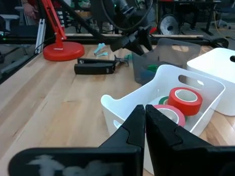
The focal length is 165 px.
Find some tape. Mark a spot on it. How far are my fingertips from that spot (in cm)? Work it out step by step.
Where the fingertips would meet: pixel (148, 115), depth ≈ 10.9 cm
Tape: pixel (184, 100), depth ≈ 28.6 cm
Forward = object depth - fingertip depth = 28.6 - 10.9 = 17.7 cm
Right of the fingertips ≈ 8.0 cm
Down from the fingertips ≈ 0.4 cm
Total distance = sqrt(forward^2 + right^2 + down^2) = sqrt(17.7^2 + 8.0^2 + 0.4^2) = 19.4 cm
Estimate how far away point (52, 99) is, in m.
0.38
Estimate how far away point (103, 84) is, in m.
0.45
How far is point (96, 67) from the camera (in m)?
0.47
